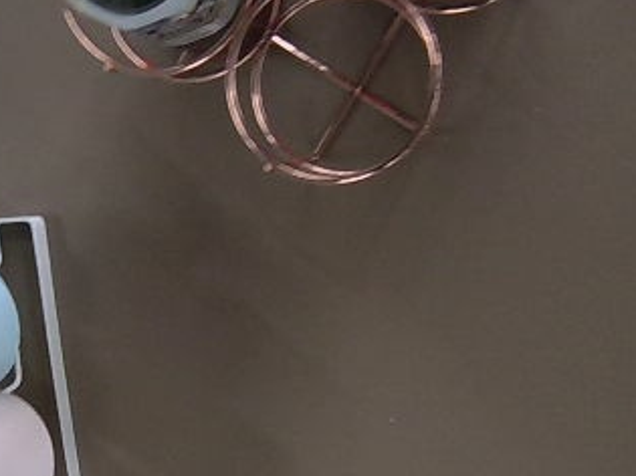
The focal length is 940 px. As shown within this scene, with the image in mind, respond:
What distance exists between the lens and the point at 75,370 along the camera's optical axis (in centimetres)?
52.2

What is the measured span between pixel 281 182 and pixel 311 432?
0.459 ft

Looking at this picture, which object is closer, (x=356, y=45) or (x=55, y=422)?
(x=356, y=45)

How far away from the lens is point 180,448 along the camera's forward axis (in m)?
0.526

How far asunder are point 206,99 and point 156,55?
0.035m

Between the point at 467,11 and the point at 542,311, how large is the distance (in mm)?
156

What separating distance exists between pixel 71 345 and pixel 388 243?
0.186 m

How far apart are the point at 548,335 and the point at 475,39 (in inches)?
6.10

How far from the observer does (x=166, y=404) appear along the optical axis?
0.522 metres

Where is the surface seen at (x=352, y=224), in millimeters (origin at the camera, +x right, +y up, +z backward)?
(17, 7, -499)

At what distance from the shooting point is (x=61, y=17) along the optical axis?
0.492 m

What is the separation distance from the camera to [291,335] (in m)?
0.511

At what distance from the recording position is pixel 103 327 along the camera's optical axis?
0.517 meters

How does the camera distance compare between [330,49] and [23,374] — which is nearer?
[330,49]

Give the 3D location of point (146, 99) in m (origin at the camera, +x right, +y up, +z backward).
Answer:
(-0.090, 0.073, -0.496)

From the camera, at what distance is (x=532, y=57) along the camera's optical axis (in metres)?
0.482

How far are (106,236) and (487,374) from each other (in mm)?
218

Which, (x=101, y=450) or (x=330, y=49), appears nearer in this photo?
(x=330, y=49)

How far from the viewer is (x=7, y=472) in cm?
42.5

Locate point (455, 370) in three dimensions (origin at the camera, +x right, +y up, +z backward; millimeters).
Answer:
(73, -71, -509)

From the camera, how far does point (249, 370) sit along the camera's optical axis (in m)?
0.515
